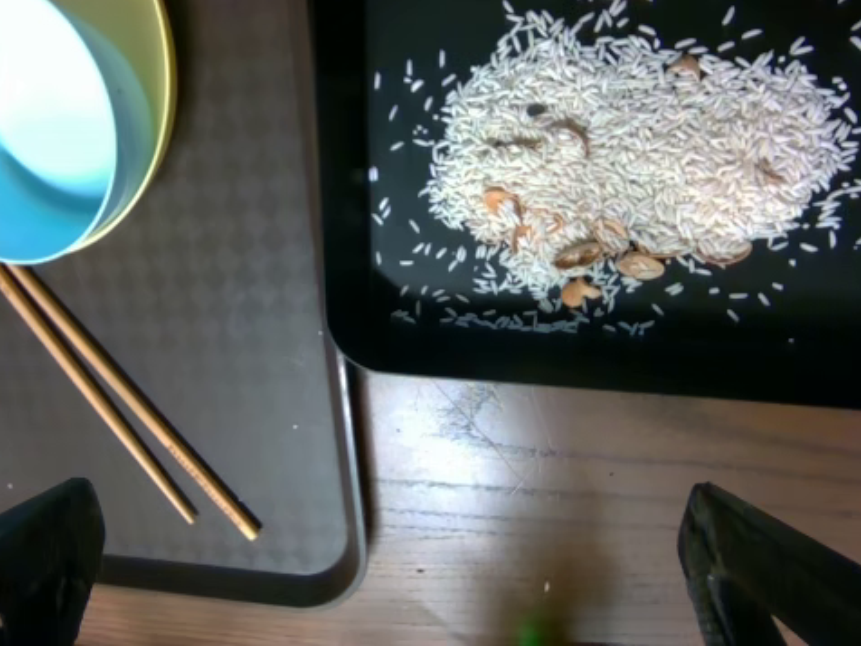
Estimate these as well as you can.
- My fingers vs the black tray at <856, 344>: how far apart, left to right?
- right 195 mm
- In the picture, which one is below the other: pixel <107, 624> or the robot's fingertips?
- pixel <107, 624>
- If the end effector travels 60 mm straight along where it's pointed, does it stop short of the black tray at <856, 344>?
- yes
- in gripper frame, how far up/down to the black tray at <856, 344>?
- down 39 mm
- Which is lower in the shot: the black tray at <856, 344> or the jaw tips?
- the jaw tips
